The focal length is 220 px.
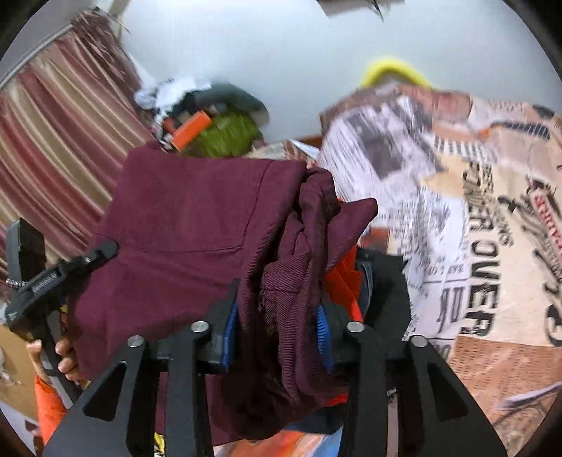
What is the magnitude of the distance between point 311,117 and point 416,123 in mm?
1094

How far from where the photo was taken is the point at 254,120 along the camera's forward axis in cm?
146.4

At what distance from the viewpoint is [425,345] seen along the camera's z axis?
5.9 centimetres

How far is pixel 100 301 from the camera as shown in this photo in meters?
0.120

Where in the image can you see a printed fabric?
[474,246]

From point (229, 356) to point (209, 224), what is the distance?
89mm

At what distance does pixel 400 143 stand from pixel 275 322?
392 millimetres

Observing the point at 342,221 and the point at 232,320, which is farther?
the point at 342,221

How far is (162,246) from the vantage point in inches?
5.66

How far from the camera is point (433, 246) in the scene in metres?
0.226

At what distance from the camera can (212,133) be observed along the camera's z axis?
3.949 ft

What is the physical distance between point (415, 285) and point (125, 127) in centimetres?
183.3

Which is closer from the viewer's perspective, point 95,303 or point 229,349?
point 229,349

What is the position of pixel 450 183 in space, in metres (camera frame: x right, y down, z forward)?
(0.275, -0.078, 0.249)

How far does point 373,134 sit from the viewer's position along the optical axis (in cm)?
35.2

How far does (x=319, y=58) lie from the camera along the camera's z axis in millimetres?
887

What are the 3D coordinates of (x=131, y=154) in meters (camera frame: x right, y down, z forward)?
(-0.164, -0.090, 0.197)

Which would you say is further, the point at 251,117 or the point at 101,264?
the point at 251,117
